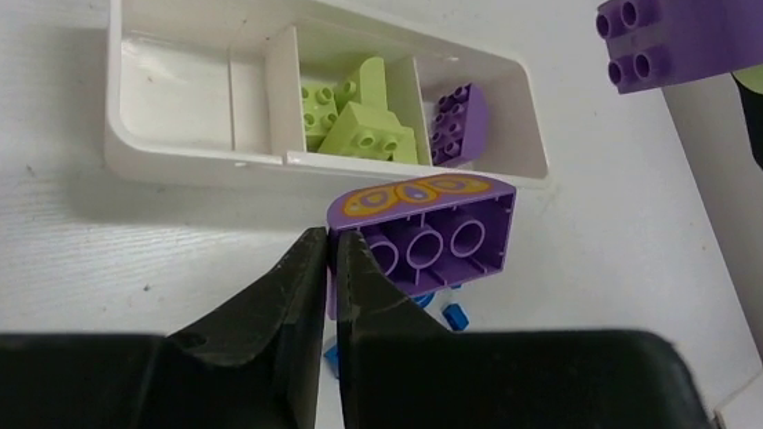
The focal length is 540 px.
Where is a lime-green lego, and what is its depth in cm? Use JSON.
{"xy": [363, 88], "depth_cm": 31.6}
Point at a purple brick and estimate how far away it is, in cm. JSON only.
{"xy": [436, 231], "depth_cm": 16.2}
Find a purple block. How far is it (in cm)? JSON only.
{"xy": [719, 13], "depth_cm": 13.7}
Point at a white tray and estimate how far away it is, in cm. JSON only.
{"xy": [213, 47], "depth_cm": 30.3}
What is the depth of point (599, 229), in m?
0.487
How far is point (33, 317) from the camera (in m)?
0.221
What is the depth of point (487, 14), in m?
0.485
